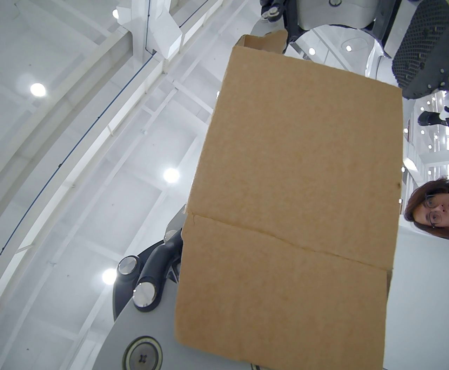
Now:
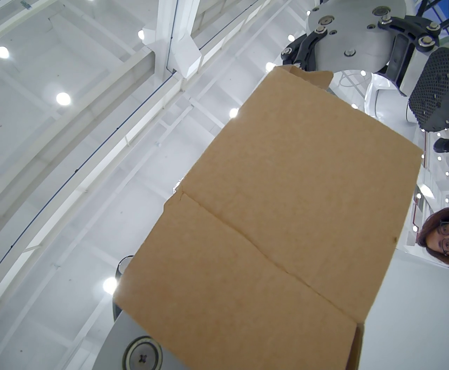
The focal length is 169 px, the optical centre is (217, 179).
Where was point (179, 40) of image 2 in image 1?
[157, 17]
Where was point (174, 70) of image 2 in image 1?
[154, 50]
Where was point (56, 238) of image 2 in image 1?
[48, 236]
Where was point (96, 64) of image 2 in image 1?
[69, 49]
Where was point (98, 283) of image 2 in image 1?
[97, 275]
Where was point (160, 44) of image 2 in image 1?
[137, 23]
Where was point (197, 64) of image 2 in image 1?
[178, 43]
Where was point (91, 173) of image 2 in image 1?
[75, 167]
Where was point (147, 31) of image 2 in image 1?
[121, 10]
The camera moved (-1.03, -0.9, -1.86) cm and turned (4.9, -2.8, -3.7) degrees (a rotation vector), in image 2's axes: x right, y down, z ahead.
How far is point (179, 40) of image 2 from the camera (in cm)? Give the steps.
Match in image 1: (157, 17)
Lens distortion: too large to triangulate
Depth by eye ~ 260.1 cm
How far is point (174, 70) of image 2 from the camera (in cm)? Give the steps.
Match in image 1: (154, 50)
Lens distortion: too large to triangulate
Depth by eye ~ 307.6 cm
